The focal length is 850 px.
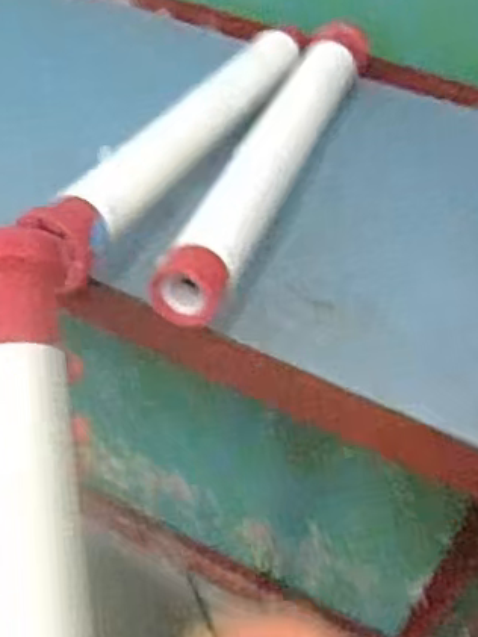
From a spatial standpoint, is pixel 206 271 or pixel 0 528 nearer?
pixel 0 528

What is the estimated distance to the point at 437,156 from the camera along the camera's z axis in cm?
78.5

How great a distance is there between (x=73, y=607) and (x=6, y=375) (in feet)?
0.295

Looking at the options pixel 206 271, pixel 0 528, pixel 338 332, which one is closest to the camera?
pixel 0 528

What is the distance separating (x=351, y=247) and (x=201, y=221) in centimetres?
14.5

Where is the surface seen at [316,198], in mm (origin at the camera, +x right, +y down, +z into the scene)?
(61, -96, 689)

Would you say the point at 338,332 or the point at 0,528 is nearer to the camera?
the point at 0,528

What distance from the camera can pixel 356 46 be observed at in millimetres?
840

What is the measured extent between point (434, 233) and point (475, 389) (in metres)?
0.167

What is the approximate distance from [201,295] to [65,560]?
0.790 ft

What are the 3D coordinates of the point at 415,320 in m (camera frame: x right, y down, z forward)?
(0.124, 0.000, 0.627)

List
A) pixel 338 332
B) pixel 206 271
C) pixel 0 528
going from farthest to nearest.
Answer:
pixel 338 332, pixel 206 271, pixel 0 528

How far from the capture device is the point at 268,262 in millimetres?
638

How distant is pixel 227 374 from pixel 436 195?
0.293 meters

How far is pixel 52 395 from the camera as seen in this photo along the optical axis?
13.32 inches

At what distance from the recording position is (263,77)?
762mm

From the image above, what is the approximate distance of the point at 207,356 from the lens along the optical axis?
0.558 m

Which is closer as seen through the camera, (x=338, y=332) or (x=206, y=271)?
(x=206, y=271)

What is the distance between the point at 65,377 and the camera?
0.347m

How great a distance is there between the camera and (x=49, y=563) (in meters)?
0.316

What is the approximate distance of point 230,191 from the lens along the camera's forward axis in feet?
2.009

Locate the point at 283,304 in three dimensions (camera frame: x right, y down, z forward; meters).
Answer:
(0.031, -0.010, 0.615)
